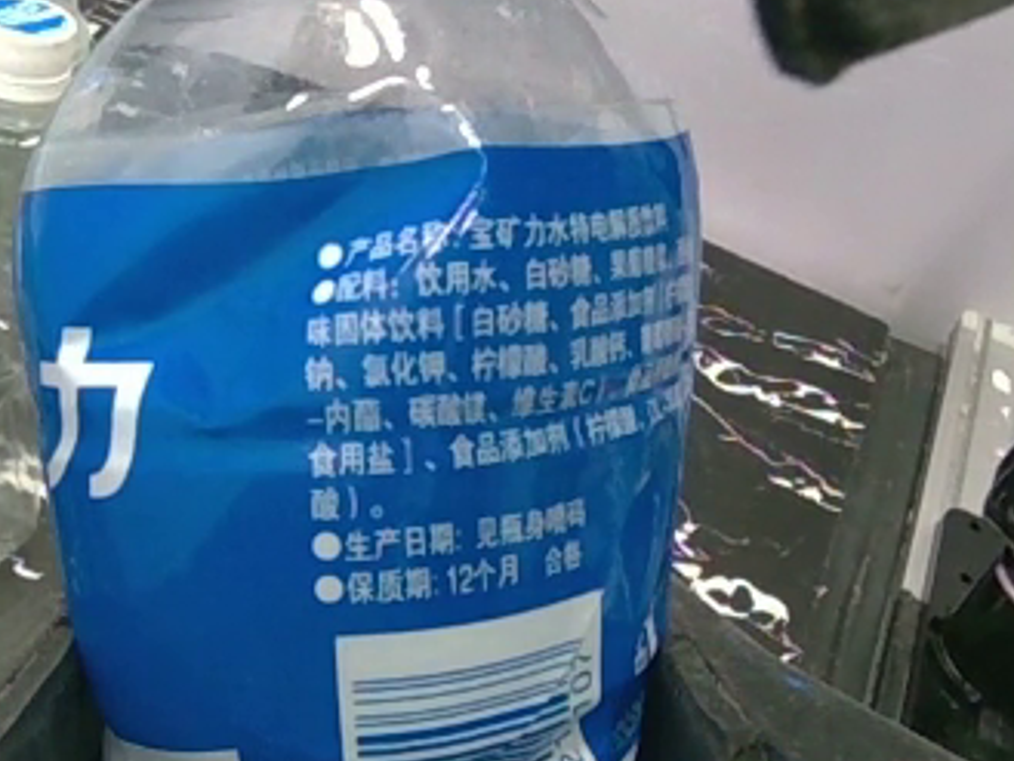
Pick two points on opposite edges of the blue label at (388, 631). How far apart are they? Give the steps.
Actual span ≈ 4.5 cm
Opposite edges: (84, 659), (661, 607)
Apparent span = √((661 − 84)² + (659 − 607)²) = 579 px
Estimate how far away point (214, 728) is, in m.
0.10
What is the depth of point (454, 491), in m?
0.09
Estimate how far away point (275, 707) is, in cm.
9.5
